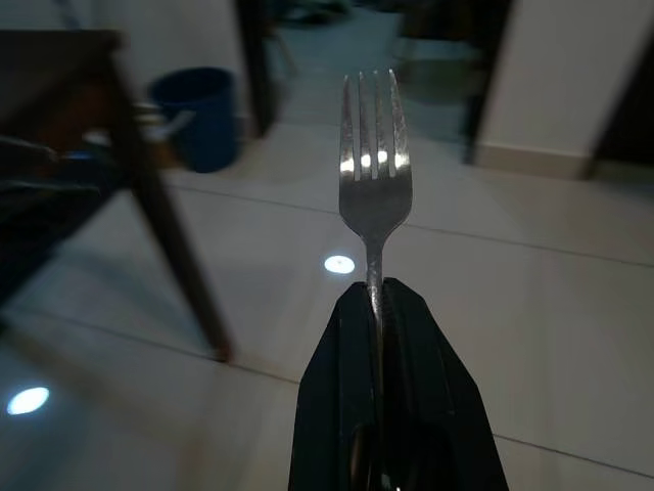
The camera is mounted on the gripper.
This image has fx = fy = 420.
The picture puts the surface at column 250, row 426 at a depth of 31.4in.
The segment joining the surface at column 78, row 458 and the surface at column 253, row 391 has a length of 13.7in.
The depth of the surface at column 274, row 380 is 33.3in.
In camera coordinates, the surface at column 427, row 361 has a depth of 2.9in.
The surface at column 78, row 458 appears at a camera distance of 30.9in.
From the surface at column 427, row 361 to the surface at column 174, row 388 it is 34.9in.
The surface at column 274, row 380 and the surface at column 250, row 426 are 3.8in apart.
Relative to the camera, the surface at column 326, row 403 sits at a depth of 2.7in.
